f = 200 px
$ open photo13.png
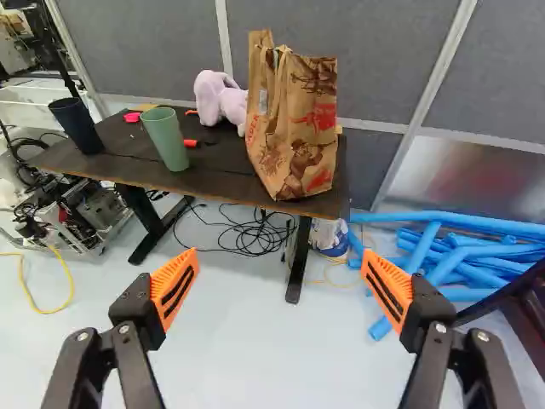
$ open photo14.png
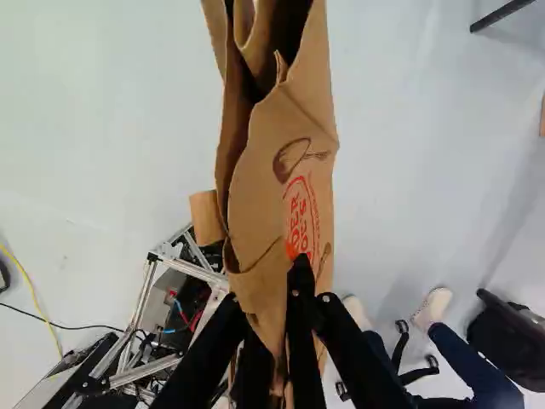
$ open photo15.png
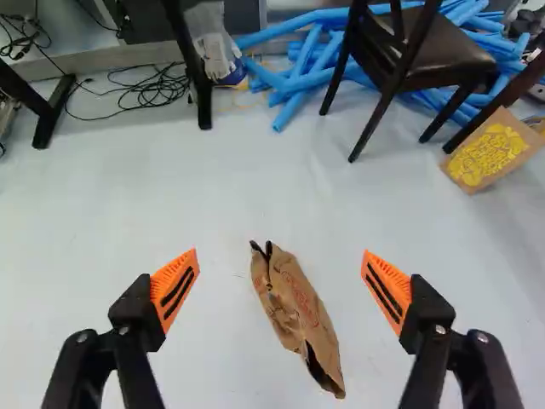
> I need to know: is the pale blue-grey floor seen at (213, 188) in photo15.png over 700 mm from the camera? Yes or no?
Yes.
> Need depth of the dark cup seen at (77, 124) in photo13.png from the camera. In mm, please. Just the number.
636
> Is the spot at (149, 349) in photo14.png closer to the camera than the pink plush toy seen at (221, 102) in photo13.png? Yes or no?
Yes.
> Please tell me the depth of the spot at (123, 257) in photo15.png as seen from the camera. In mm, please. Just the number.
829
